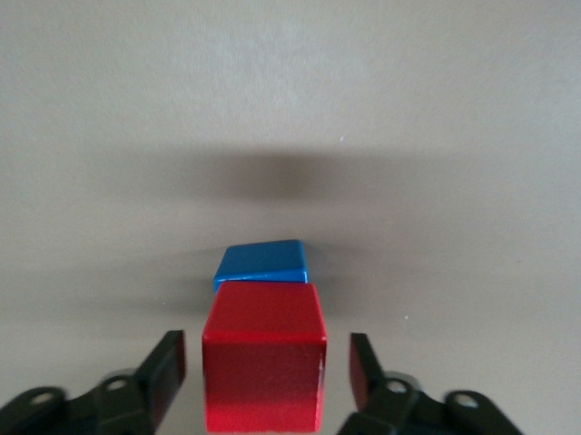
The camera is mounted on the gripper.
Are my fingertips within 5 cm of the red block at (264, 368)? Return a boolean. Don't guess: give 'unknown' if it isn't shown. Answer: true
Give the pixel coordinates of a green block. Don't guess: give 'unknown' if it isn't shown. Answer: unknown
Any blue block in view? Return a boolean. Answer: true
